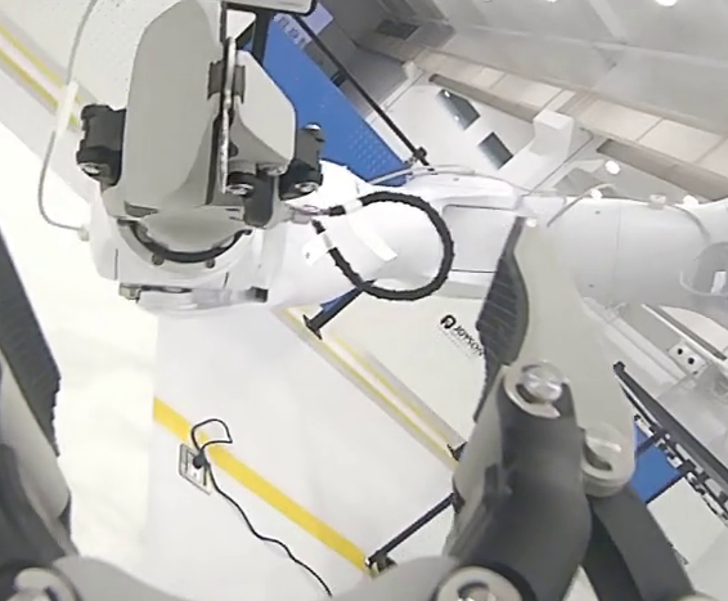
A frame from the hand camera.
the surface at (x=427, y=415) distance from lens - 179 inches.
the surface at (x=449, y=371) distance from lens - 172 inches.
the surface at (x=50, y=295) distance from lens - 20 inches.
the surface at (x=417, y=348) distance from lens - 167 inches.
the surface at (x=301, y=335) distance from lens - 144 inches.
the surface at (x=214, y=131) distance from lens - 6 inches.
